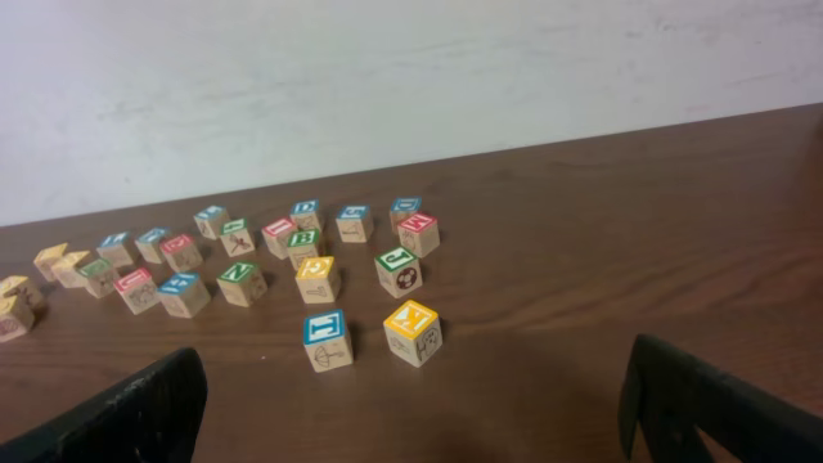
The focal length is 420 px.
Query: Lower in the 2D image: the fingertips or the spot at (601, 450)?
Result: the spot at (601, 450)
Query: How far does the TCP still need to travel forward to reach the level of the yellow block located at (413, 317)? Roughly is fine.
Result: 18 cm
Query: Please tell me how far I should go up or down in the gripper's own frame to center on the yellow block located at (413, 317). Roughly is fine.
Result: 11 cm down
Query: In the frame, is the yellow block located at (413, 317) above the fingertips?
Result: yes
